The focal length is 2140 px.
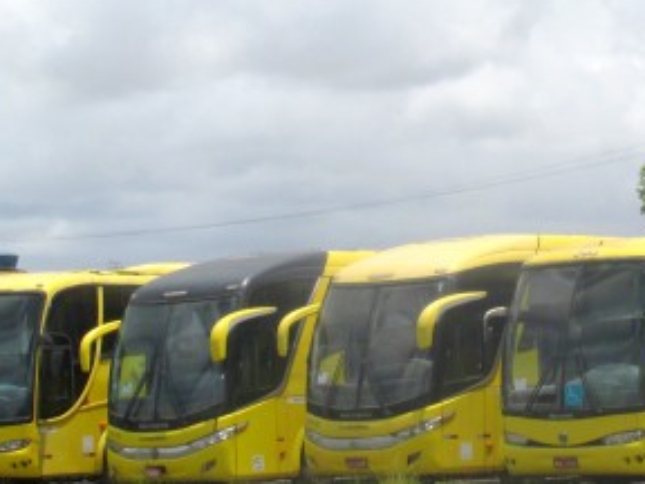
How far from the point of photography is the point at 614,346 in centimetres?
2657

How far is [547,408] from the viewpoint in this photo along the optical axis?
26880mm

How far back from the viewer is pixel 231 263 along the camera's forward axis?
31.8m

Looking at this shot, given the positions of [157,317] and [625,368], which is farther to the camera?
[157,317]

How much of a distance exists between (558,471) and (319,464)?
4.02 meters

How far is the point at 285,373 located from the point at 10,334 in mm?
4819

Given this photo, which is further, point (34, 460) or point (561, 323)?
point (34, 460)

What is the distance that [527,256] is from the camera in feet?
99.4

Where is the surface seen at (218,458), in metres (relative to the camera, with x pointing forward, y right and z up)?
(29.82, -1.45, -3.01)

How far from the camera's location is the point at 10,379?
32.8 meters

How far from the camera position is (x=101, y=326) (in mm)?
33542

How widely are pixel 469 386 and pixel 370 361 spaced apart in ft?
4.52

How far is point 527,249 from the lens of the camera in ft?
99.8

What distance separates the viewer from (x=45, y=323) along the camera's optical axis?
32742mm

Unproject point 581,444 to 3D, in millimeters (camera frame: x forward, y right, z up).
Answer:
(26538, 3230, -2534)

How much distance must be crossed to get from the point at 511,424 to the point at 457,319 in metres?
2.06

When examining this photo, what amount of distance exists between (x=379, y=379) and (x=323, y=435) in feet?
3.82

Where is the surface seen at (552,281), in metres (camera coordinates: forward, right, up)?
(27.43, 2.96, -0.50)

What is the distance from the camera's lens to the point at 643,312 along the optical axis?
86.8 feet

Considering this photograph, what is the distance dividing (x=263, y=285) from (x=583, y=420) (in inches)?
246

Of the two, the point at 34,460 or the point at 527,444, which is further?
the point at 34,460
